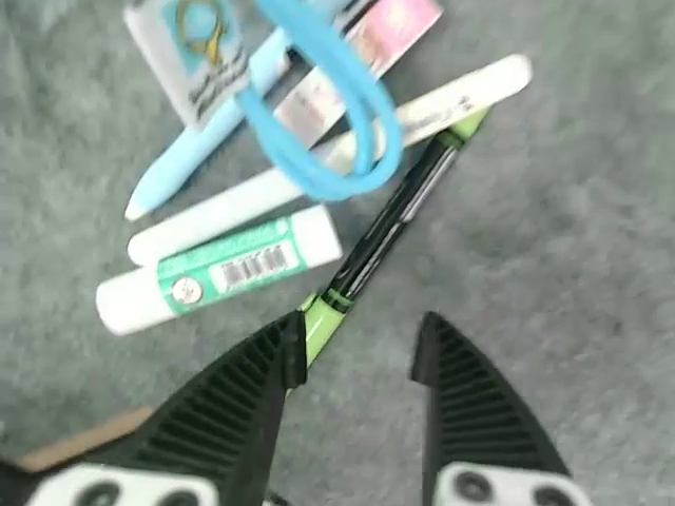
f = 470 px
nearer the camera? the point at <656, 311> or the glue stick seen at <216, 275>
Answer in JSON. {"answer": "glue stick seen at <216, 275>"}
nearer the camera? the white pen seen at <272, 190> or the point at <580, 338>
Answer in JSON. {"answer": "white pen seen at <272, 190>"}
nearer the camera? the point at <80, 436> or the point at <69, 132>
Answer in JSON. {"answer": "point at <69, 132>"}
Which is nearest the camera out of the point at <223, 458> and the point at <368, 216>? Answer in JSON. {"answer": "point at <223, 458>"}
From where this photo was taken, how far away is the green-and-black pen seen at <390, 227> in centimeters? Answer in JSON. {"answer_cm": 16.7}
